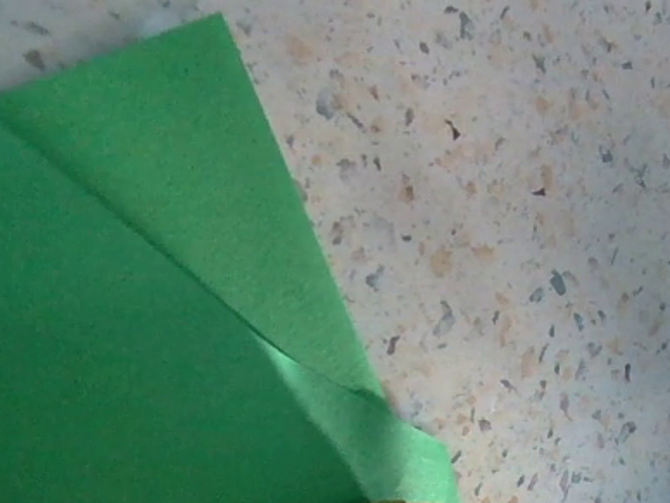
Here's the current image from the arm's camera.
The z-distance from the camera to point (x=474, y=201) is 0.10 m.
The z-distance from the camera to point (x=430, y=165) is 0.10 m.
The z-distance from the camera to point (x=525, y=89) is 0.11 m.
